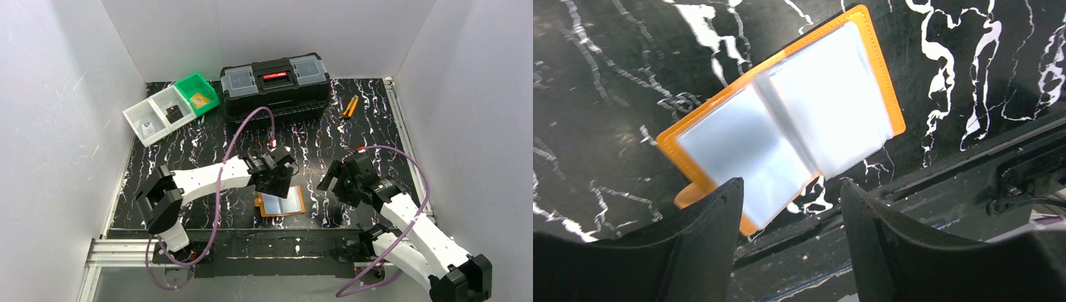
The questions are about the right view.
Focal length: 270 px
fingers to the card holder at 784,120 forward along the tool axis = 0.057 m
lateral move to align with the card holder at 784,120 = left by 0.005 m
